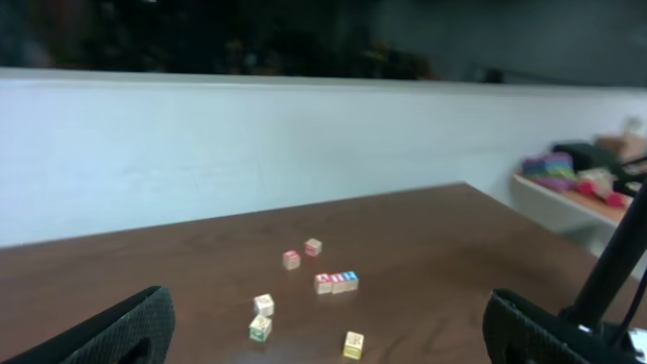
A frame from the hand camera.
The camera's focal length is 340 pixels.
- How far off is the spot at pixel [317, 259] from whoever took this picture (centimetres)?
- 84.6 centimetres.
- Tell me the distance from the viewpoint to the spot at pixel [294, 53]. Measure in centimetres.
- 95.1 centimetres.
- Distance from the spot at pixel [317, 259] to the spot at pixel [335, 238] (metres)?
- 0.111 metres.
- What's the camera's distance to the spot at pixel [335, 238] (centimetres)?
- 93.9 centimetres.
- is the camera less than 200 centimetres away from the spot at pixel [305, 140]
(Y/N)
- Y.
